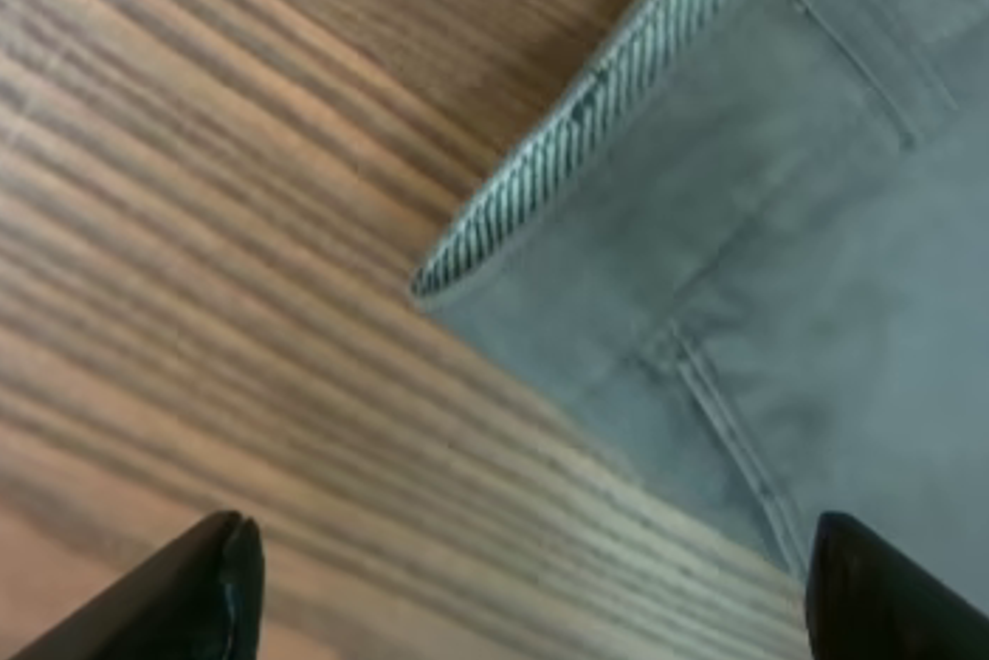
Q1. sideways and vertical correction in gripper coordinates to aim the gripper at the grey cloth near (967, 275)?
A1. It's 9.7 cm right and 2.6 cm down in the gripper's frame.

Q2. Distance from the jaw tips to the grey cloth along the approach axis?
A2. The grey cloth is 11.0 cm ahead.

